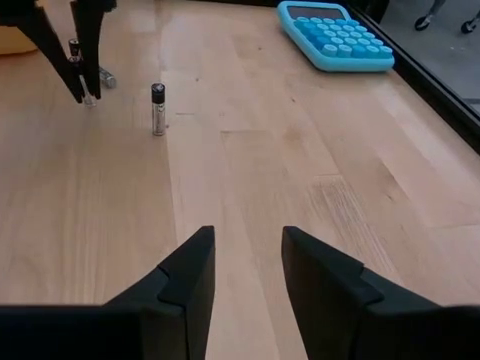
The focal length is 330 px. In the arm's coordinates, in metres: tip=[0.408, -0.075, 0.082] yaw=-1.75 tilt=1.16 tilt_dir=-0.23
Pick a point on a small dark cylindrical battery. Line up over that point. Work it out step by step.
Small dark cylindrical battery: pixel (159, 121)
Spot straight below the gripper: (220, 333)
Gap right in the picture ≈ -0.052 m
Gap up in the picture ≈ 0.154 m
Picture right, in the arm's axes = (cos(yaw), sin(yaw)) = (cos(-1.75), sin(-1.75)) = (-0.178, -0.984)
Picture up, in the arm's axes = (-sin(yaw), cos(yaw)) = (0.984, -0.178)
Move = gap right * picture right + gap up * picture up = -0.052 * (-0.178, -0.984) + 0.154 * (0.984, -0.178) = (0.161, 0.024) m
Goal = tip + move = (0.408, -0.075) + (0.161, 0.024) = (0.569, -0.051) m
Distance to move = sqrt(0.161^2 + 0.024^2) = 0.163 m
Lined up already (within 0.02 m)? 0.163 >= 0.02, so no
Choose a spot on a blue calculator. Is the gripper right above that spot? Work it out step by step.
Blue calculator: pixel (341, 48)
Spot straight below the gripper: (220, 333)
Gap right in the picture ≈ 0.133 m
Gap up in the picture ≈ 0.307 m
Picture right, in the arm's axes = (cos(yaw), sin(yaw)) = (cos(-1.75), sin(-1.75)) = (-0.178, -0.984)
Picture up, in the arm's axes = (-sin(yaw), cos(yaw)) = (0.984, -0.178)
Move = gap right * picture right + gap up * picture up = 0.133 * (-0.178, -0.984) + 0.307 * (0.984, -0.178) = (0.278, -0.186) m
Goal = tip + move = (0.408, -0.075) + (0.278, -0.186) = (0.686, -0.261) m
Distance to move = sqrt(0.278^2 + (-0.186)^2) = 0.334 m
Lined up (within 0.02 m)? 0.334 >= 0.02, so no
